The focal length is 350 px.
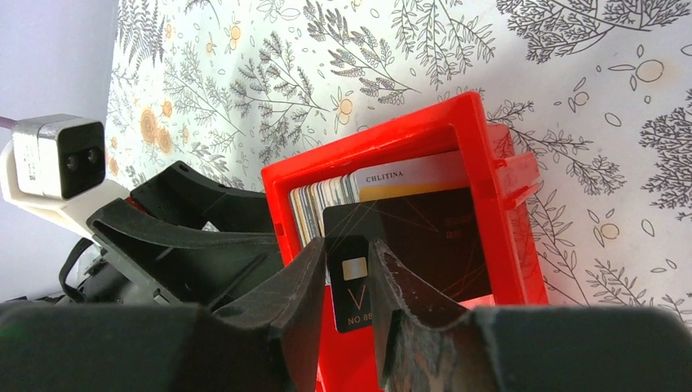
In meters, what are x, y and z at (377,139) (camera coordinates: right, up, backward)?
(0.012, 0.025, -0.146)

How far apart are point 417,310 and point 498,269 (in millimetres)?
66

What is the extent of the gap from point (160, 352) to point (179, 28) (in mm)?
405

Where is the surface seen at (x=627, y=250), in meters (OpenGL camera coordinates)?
(0.130, -0.023, -0.163)

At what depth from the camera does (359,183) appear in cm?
14.9

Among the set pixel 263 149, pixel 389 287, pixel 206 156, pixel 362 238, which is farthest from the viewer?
pixel 206 156

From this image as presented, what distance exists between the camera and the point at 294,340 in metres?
0.065

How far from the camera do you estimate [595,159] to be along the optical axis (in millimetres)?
165

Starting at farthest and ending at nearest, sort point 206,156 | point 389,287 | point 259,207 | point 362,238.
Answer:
point 206,156 → point 259,207 → point 362,238 → point 389,287

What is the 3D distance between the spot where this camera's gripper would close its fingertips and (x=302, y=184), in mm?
51

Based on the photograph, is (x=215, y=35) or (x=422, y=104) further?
(x=215, y=35)

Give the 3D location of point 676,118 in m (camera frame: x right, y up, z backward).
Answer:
(0.137, 0.034, -0.146)

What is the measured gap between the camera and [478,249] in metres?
0.153

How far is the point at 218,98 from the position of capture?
334mm

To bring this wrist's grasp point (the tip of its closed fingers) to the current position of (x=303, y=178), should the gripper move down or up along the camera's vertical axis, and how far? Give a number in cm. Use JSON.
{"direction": "up", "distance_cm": 2.9}

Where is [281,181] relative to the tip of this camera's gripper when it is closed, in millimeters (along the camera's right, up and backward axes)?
(-34, 28, -32)

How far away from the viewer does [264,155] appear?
307 mm

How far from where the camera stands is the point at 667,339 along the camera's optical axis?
0.102ft

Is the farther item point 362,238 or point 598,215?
point 598,215

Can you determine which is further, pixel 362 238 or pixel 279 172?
pixel 279 172

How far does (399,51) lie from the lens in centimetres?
21.6

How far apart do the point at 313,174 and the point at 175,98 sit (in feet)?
0.942

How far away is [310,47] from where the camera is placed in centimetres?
25.7

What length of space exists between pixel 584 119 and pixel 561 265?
0.074m

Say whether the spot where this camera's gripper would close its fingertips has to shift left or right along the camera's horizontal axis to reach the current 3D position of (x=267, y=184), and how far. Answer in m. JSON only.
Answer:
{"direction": "left", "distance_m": 0.043}

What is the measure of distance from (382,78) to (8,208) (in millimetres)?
636

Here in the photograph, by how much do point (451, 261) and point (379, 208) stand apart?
3.9cm
